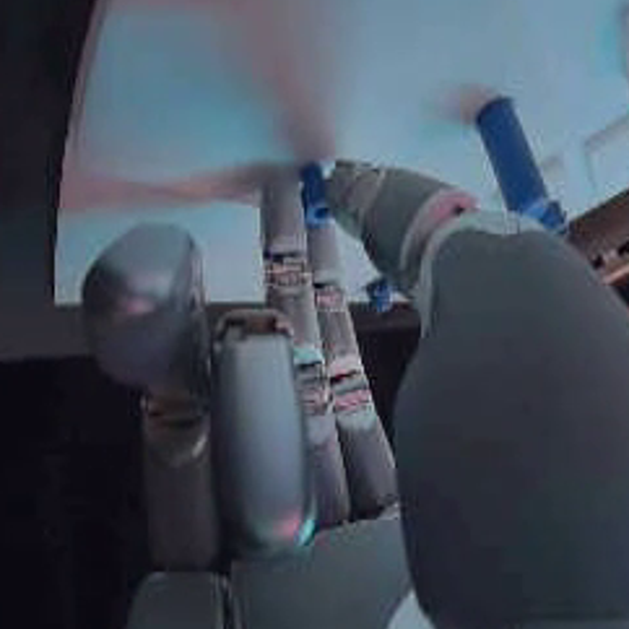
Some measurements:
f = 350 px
Which would the camera see as farther away: the spot at pixel 258,53 or the spot at pixel 165,178? the spot at pixel 165,178
How far into the scene is the lone peg seen at 510,157, counting from the camera? roughly 10.5 cm
Find the distance between the spot at pixel 139,136 and the camera. roughly 10.2 cm
What is the distance between the camera and the spot at pixel 146,66? roughly 8.3 cm
Tell me the distance from the viewpoint to the spot at pixel 126,120. roughly 9.6 cm
Estimate the camera's range to the spot at pixel 411,89. roughly 11.2 cm
